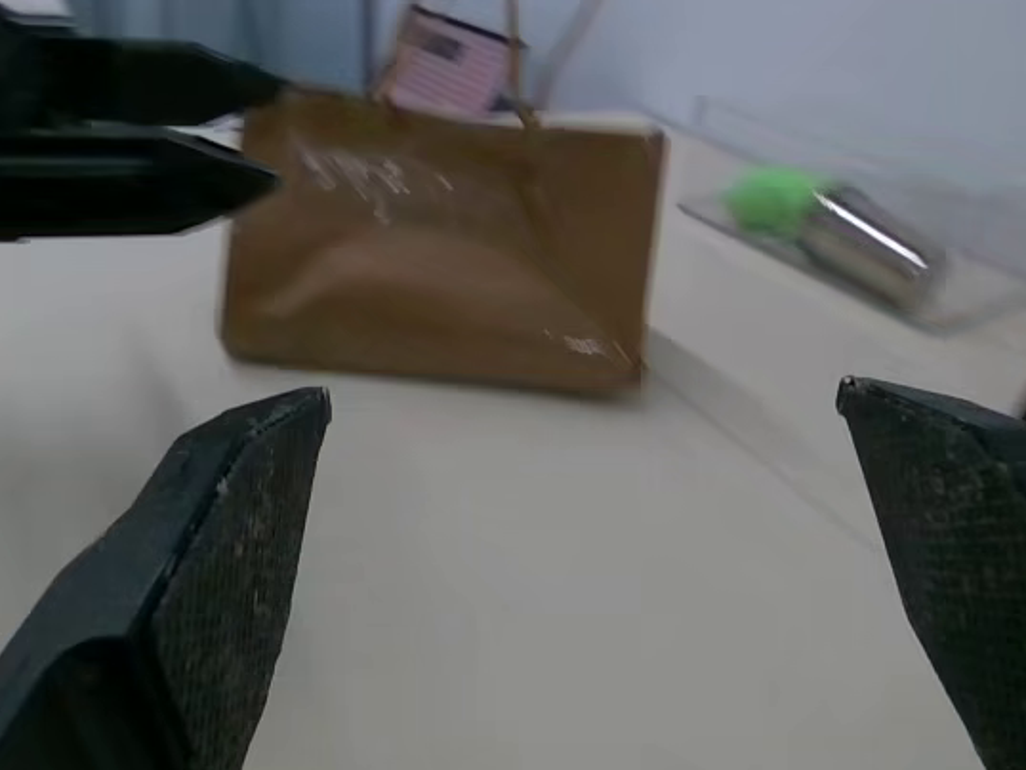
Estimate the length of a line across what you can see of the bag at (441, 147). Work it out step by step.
Real span ≈ 19.6 cm
Edges: (244, 128), (660, 169)
Apparent span = √((660 - 244)² + (169 - 128)²) = 418 px
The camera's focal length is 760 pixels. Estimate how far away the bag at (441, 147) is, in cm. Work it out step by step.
Depth = focal length · real span / apparent span = 760 · 19.6 / 418 = 35.6 cm
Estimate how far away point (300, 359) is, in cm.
36.5
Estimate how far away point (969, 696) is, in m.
0.074
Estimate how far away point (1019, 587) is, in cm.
6.7
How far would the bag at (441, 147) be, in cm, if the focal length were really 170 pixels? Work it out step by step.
Depth = focal length · real span / apparent span = 170 · 19.6 / 418 = 8.0 cm
